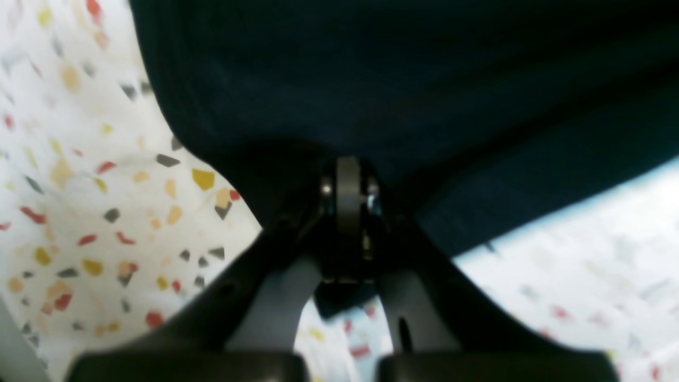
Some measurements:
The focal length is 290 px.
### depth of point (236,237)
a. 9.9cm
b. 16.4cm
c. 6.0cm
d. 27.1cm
b

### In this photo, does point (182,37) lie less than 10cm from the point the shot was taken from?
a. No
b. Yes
a

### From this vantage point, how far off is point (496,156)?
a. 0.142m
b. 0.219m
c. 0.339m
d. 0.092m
a

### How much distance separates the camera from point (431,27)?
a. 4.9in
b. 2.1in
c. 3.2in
a

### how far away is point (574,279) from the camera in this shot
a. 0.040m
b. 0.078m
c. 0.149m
c

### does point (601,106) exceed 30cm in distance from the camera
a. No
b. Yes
a

